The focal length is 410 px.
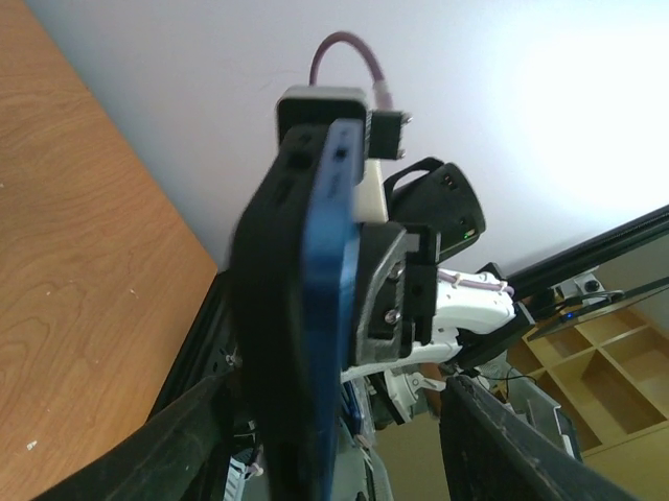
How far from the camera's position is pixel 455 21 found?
0.600 meters

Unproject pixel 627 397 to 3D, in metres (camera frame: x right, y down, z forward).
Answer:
(2.543, 1.249, 3.467)

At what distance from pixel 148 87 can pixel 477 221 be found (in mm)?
570

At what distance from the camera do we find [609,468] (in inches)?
120.39

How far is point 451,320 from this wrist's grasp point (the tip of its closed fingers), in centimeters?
34.0

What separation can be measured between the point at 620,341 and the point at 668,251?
11.643 ft

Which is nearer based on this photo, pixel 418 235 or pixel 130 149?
pixel 418 235

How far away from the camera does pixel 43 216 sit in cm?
40.3

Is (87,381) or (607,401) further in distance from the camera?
(607,401)

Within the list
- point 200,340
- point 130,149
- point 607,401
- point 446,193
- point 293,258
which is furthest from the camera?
point 607,401

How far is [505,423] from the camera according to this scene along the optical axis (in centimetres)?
6.7

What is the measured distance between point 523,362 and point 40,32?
162.21 inches

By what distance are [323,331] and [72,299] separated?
1.324ft

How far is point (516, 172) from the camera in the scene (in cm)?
70.6

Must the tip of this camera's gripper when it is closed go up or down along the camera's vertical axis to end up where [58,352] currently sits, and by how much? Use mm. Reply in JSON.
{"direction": "down", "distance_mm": 52}

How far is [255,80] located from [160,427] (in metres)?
0.645

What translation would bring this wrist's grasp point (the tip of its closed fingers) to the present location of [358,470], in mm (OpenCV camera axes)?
(55, 425, 759)

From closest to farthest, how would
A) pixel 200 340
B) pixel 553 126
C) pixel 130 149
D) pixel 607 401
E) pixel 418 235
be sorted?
pixel 418 235 → pixel 200 340 → pixel 130 149 → pixel 553 126 → pixel 607 401

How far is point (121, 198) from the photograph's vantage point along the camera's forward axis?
54.2 cm

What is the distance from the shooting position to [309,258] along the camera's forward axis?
6.8cm

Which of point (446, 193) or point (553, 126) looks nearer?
point (446, 193)

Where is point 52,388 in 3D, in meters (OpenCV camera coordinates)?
(-0.226, 0.112, 0.329)

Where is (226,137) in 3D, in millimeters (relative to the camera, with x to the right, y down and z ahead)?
(-171, -187, 665)

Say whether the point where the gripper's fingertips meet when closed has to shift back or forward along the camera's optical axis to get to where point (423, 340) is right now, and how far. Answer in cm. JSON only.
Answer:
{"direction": "forward", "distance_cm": 12.3}

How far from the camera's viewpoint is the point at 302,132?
0.107 meters

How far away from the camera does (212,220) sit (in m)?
0.717

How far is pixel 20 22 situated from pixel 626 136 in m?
0.911
